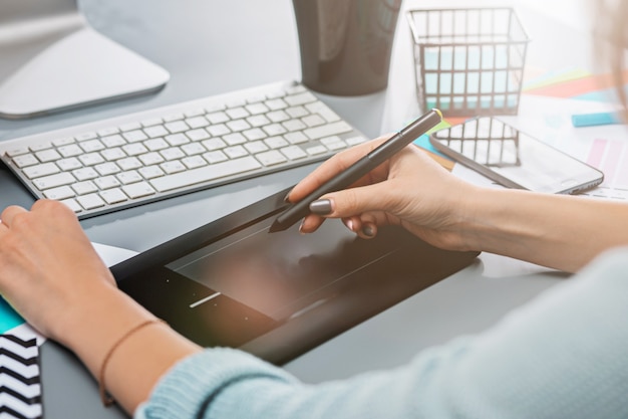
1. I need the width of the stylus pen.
approx. 1.0 centimeters
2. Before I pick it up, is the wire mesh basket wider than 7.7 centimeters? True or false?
true
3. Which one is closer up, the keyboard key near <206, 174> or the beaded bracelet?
the beaded bracelet
